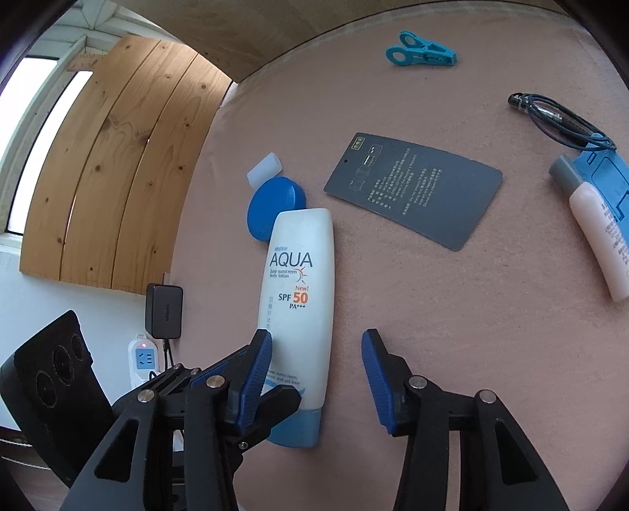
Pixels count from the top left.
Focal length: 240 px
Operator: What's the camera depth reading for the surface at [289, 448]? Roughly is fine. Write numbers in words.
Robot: One hundred forty-five millimetres.
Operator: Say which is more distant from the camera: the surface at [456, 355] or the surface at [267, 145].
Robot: The surface at [267, 145].
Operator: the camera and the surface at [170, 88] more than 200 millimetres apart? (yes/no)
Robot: Yes.
